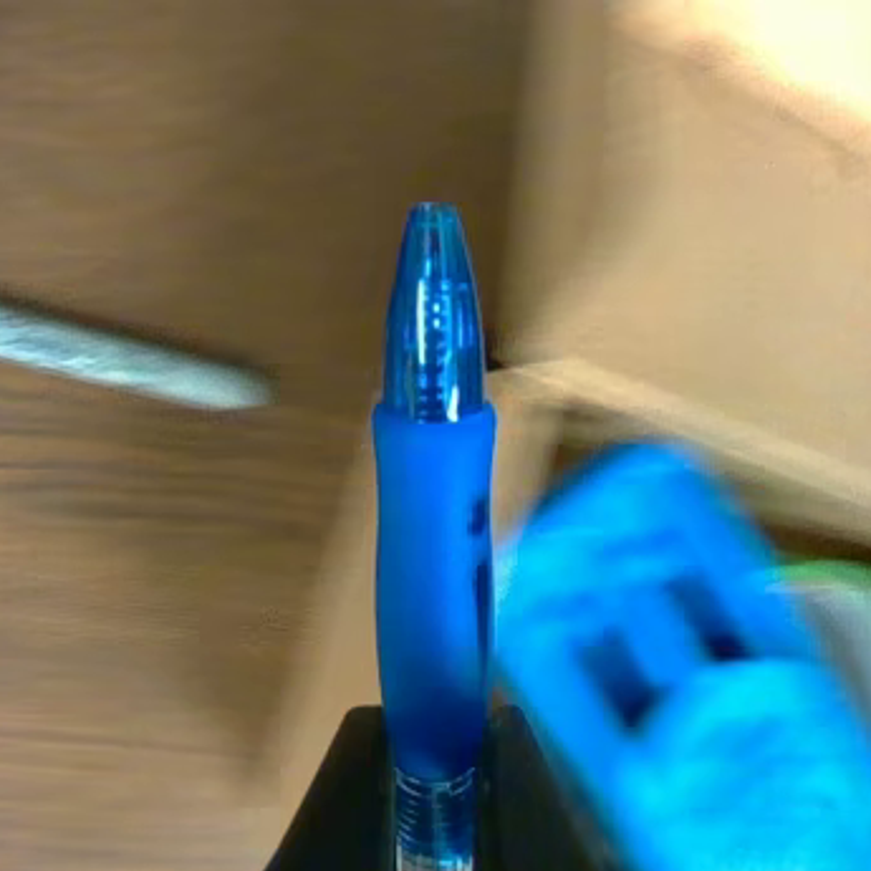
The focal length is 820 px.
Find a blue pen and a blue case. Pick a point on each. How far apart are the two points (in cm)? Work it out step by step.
Blue pen: at (432, 412), depth ≈ 7.1 cm
Blue case: at (680, 695), depth ≈ 17.0 cm
Offset in the image plane ≈ 7.3 cm
Depth offset = 17.0 - 7.1 = 9.9 cm
Total distance = sqrt(offset in the image plane^2 + depth offset^2) = sqrt(7.3^2 + 9.9^2) = 12.3 cm
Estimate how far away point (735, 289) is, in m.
0.191
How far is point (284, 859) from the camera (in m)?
0.061
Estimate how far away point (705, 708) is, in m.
0.170
